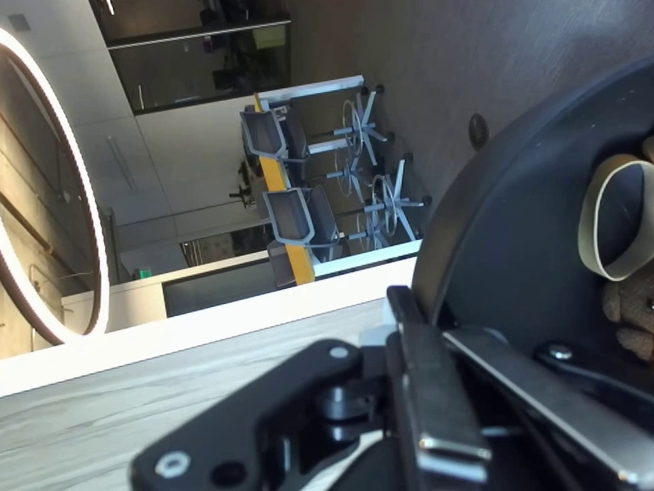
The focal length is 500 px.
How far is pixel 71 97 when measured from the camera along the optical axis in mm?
5495

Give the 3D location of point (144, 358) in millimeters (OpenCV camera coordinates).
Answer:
(-483, 300, 1321)

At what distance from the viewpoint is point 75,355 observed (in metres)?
1.310

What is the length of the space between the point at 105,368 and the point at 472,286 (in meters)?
1.326

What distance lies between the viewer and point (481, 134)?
2635 mm

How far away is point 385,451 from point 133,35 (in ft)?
20.657

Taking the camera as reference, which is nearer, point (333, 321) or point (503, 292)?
point (503, 292)

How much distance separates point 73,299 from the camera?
501.0cm

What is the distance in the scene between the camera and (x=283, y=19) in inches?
230.63

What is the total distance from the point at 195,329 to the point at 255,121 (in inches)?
107.72

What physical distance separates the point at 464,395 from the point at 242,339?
1.316 m

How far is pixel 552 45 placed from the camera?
80.24 inches

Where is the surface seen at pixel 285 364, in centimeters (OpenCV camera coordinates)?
(-0.9, 2.6, 11.0)

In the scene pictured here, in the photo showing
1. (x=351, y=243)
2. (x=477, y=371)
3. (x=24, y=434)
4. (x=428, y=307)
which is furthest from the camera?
(x=351, y=243)

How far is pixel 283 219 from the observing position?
3351 mm

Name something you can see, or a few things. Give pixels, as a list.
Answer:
- ring light (99, 245)

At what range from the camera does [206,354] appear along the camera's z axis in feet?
4.385

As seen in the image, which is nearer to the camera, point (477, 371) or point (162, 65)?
point (477, 371)
